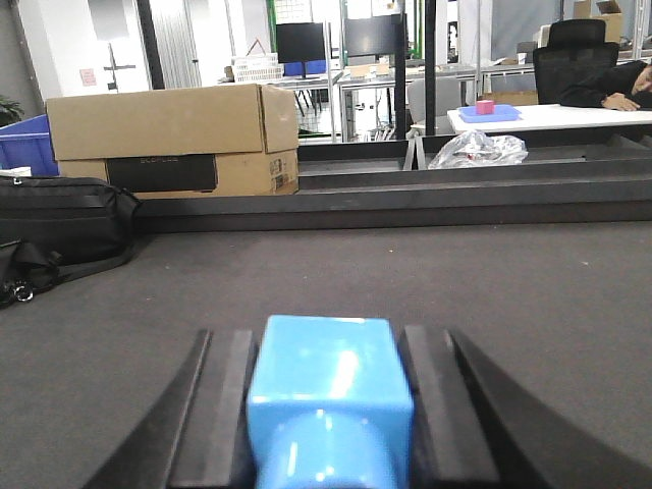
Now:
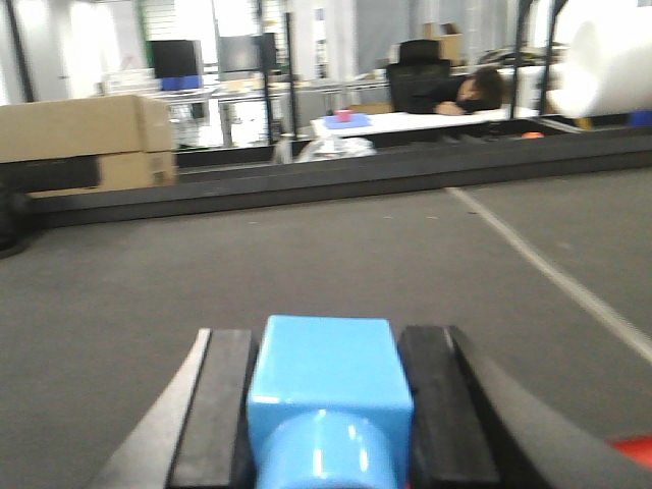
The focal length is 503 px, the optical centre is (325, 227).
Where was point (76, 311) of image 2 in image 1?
[174, 345]
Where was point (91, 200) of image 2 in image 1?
[204, 205]
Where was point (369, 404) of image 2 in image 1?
moved
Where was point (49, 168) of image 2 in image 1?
[164, 166]
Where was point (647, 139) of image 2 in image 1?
out of view
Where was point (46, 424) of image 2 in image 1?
out of view
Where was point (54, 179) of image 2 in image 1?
[169, 178]
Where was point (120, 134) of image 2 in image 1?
[238, 133]
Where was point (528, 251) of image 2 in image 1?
out of view
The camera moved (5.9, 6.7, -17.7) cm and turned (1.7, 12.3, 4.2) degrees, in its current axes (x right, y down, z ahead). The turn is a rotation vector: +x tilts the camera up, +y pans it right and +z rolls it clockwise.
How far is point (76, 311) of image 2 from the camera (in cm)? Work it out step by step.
Match in image 1: (174, 345)
Lens distortion: small
Corrected for the turn = (174, 345) rotated by (-1.7, -12.3, -4.2) degrees = (55, 389)
Disparity in y = 389 − 311 = 78 px
Pixels from centre = 389 − 227 = 162 px
Depth = (focal length × move down − pixels from centre × move ahead) ÷ disparity = (503 × 6.7 − 162 × (-17.7)) ÷ 78 = (3370.1 − (-2867.4)) ÷ 78 = 6237.5 ÷ 78 = 80.0 cm
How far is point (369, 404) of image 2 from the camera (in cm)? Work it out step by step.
Match in image 1: it moved, so can't triangulate
Depth ≈ 8.5 cm
